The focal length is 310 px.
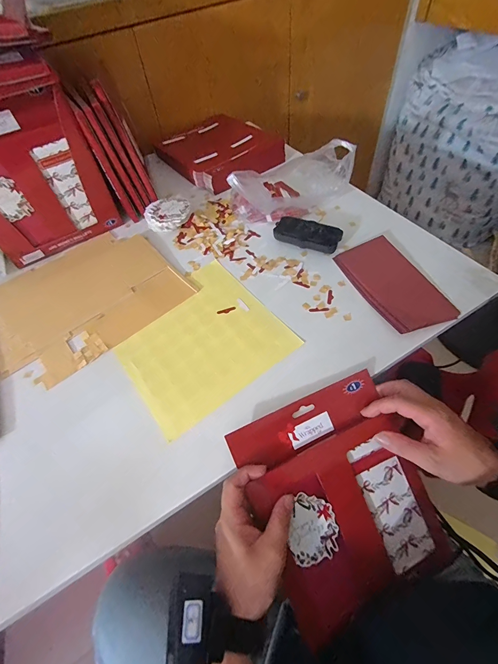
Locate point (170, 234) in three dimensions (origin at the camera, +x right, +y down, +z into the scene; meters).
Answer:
(-0.147, -0.184, 0.588)

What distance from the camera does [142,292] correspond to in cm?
50.2

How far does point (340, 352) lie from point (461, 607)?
30.6cm

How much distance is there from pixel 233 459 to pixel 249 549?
84 millimetres

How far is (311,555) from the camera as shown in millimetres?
331

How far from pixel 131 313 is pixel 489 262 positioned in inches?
53.51

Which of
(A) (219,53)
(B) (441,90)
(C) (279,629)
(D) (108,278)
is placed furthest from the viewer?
(B) (441,90)

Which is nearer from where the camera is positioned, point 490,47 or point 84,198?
point 84,198

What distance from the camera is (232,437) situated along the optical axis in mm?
349

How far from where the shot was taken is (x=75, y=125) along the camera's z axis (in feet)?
1.523

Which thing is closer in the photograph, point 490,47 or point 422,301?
point 422,301

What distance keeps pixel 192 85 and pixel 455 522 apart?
124.0 centimetres

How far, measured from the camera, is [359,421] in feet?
1.243

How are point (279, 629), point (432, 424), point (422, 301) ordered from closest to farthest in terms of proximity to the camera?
point (432, 424)
point (279, 629)
point (422, 301)

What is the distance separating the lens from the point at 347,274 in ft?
1.637

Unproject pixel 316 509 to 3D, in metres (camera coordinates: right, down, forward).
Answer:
(0.073, 0.192, 0.339)

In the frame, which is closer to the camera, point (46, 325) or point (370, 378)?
point (370, 378)

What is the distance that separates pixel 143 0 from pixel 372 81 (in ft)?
2.743

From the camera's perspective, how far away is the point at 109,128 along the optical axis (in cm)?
49.7

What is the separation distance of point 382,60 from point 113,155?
3.523ft

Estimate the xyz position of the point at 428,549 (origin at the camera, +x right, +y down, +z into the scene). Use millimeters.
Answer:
(209, 253, 363)

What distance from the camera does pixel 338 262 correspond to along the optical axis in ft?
1.688

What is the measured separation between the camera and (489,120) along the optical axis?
0.961 m
